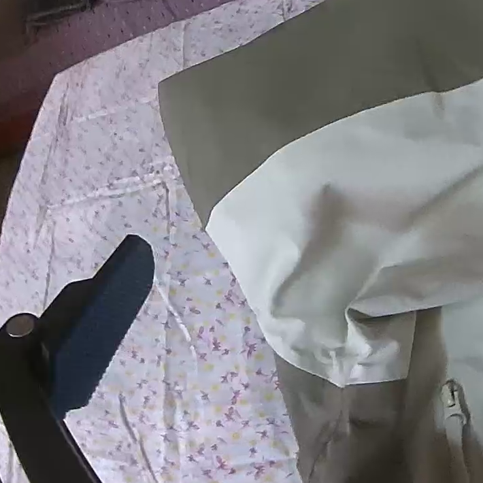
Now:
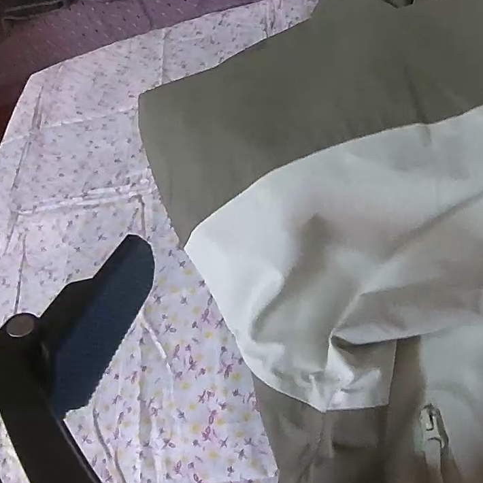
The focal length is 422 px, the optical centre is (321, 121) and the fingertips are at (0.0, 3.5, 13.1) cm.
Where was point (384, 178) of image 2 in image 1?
[398, 148]
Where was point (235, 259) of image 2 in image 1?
[253, 236]
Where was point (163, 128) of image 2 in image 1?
[182, 113]
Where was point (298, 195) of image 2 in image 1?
[313, 169]
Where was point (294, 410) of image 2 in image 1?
[314, 388]
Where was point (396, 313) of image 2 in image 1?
[415, 286]
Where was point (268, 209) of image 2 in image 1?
[284, 184]
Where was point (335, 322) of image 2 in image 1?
[353, 296]
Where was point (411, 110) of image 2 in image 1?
[423, 81]
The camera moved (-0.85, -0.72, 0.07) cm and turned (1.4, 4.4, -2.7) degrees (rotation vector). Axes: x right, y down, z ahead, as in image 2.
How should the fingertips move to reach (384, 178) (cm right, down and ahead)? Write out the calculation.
In image 1: (398, 148)
Lens distortion: small
Corrected for the turn = (398, 148) rotated by (-1.4, -4.4, 2.7) degrees = (363, 161)
Disparity in x = 363 − 384 = -21 px
Pixels from centre = 363 − 321 = 42 px
Depth = (focal length × move right − pixels from centre × move ahead) ÷ disparity = (422 × (-0.85) − 42 × 0.07) ÷ (-21) = (-358.7 − 2.94) ÷ (-21) = -361.64 ÷ (-21) = 17.2 cm
Right of the camera = (x − centre x) × depth ÷ focal length = (384 − 321) × 17.2 ÷ 422 = 2.6 cm
Down from the camera = (y − centre y) × depth ÷ focal length = (178 − 121) × 17.2 ÷ 422 = 2.3 cm
From the fingertips = (right, down, depth) − fingertips = (2.6, 2.3, 17.2) − (0.0, 3.5, 13.1) = (2.6, -1.2, 4.1) cm
Is that point where the fingertips would close? no
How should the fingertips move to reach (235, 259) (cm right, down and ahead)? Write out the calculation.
In image 1: (253, 236)
Lens distortion: small
Corrected for the turn = (253, 236) rotated by (-1.4, -4.4, 2.7) degrees = (213, 245)
Disparity in x = 213 − 235 = -22 px
Pixels from centre = 213 − 321 = -108 px
Depth = (focal length × move right − pixels from centre × move ahead) ÷ disparity = (422 × (-0.85) − (-108) × 0.07) ÷ (-22) = (-358.7 − (-7.56)) ÷ (-22) = -351.14 ÷ (-22) = 16.0 cm
Right of the camera ≈ -3.4 cm
Down from the camera ≈ 5.5 cm
From the fingertips = (right, down, depth) − fingertips = (-3.4, 5.5, 16.0) − (0.0, 3.5, 13.1) = (-3.4, 2.0, 2.9) cm
Is that point where the fingertips would close? no
